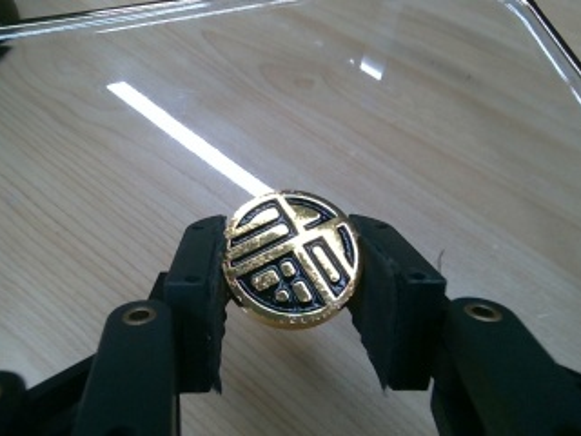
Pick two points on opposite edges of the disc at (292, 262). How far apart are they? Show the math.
Actual span ≈ 3.2 cm
Edges: (292, 191), (292, 326)
Apparent span = 326 - 191 = 135 px
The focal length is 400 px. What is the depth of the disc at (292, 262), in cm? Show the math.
Depth = focal length * actual span / apparent span = 400 * 3.2 / 135 = 9.5 cm
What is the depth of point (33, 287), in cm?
14.3
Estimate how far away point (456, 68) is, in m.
0.187
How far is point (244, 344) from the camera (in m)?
0.133
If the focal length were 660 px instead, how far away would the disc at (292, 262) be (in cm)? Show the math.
Depth = focal length * actual span / apparent span = 660 * 3.2 / 135 = 15.6 cm
